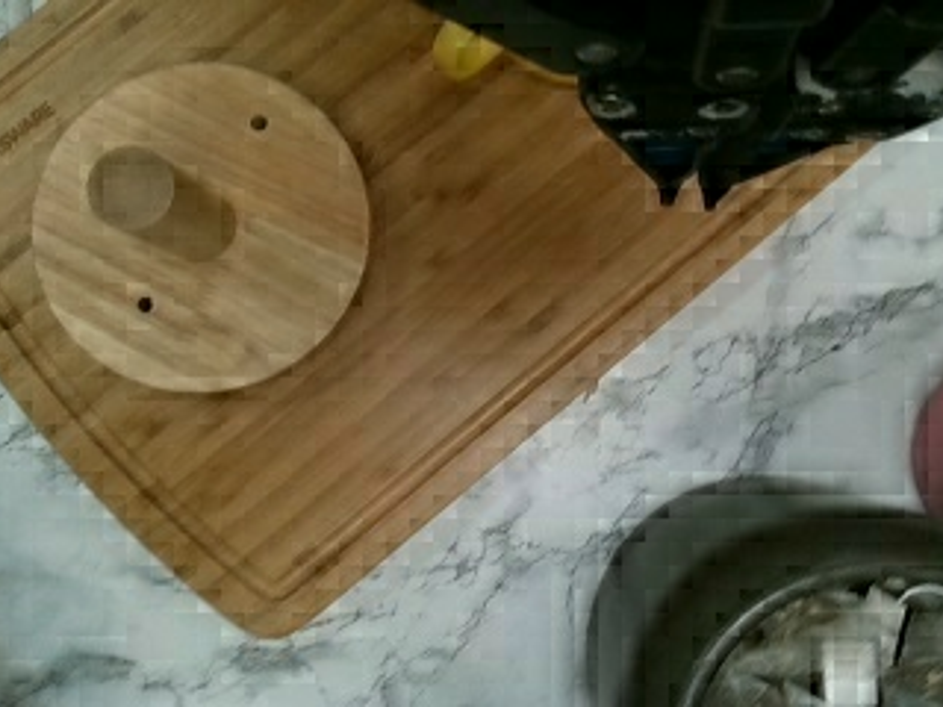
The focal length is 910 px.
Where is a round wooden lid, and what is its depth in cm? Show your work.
Pixel: (201, 204)
Endpoints: (33, 228), (366, 228)
Span in the image = 366 - 33 = 333 px
Actual span ≈ 14.1 cm
Distance = focal length * actual span / span in the image = 910 * 14.1 / 333 = 38.5 cm
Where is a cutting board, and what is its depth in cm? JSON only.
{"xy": [275, 478], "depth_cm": 40.5}
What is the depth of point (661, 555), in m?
0.347
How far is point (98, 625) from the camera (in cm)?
41.6
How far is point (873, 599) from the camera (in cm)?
27.8
